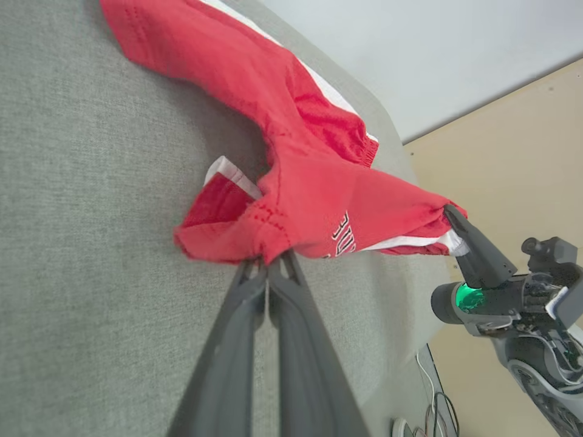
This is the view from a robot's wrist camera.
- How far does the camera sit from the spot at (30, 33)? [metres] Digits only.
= 0.127
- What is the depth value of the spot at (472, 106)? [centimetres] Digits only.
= 105.8
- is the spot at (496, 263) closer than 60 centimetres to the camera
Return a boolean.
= true
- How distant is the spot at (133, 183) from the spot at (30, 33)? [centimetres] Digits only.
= 8.9
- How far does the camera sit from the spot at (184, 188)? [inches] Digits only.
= 6.9
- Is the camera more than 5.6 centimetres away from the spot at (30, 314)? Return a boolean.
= true
